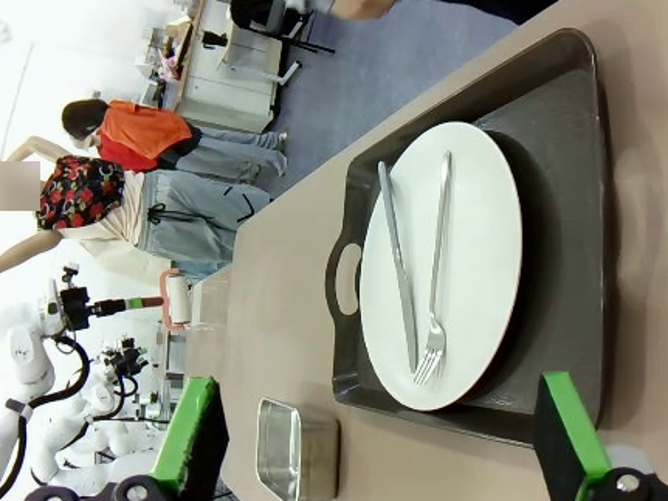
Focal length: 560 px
i need the depth for the spot at (x=338, y=405)
(Unit: inches) Answer: Its depth is about 27 in.
Which sits closer to the camera, the spot at (x=343, y=162) or the spot at (x=623, y=41), in this frame? Answer: the spot at (x=623, y=41)
The spot at (x=256, y=306) or the spot at (x=186, y=486), farther from camera? Answer: The more distant is the spot at (x=256, y=306).
Not the pixel distance, the real one: how far is the spot at (x=186, y=486) from the spot at (x=338, y=405) in inches? Answer: It's about 24 in.
